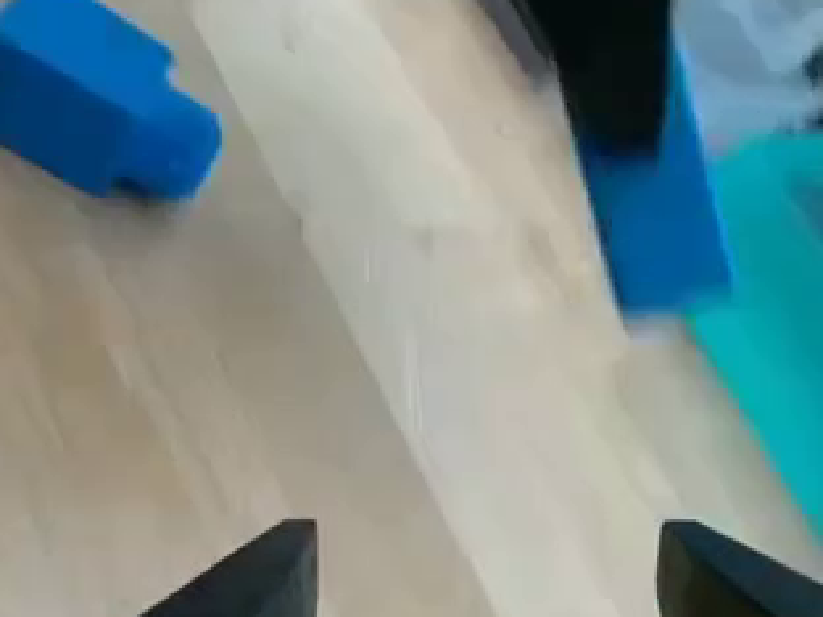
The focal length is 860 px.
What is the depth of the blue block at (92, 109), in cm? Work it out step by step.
True span ≈ 4.3 cm
Endpoints: (56, 176), (139, 26)
Span in the image = √((139 − 56)² + (176 − 26)²) = 171 px
Depth = focal length × true span ÷ span in the image = 860 × 4.3 ÷ 171 = 21.6 cm
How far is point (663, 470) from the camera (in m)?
0.314
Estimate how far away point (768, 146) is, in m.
0.370
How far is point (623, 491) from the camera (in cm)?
29.4
